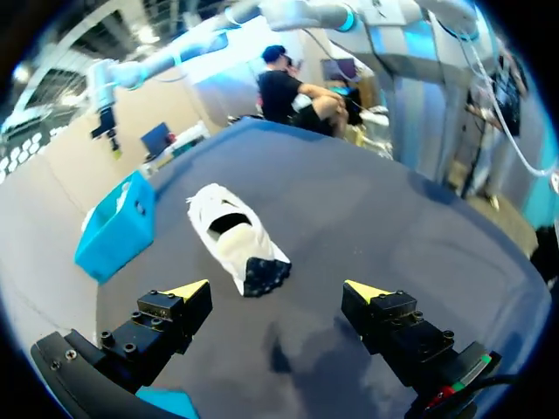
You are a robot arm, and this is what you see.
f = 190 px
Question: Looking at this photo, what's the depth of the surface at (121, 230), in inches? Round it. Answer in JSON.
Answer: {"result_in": 14}

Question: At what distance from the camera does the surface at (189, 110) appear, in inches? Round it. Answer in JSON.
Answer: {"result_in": 73}

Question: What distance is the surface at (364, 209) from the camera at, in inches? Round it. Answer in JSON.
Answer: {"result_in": 13}

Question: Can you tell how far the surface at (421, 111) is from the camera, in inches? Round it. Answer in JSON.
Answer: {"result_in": 17}

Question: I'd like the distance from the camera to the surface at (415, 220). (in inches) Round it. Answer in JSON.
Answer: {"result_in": 11}

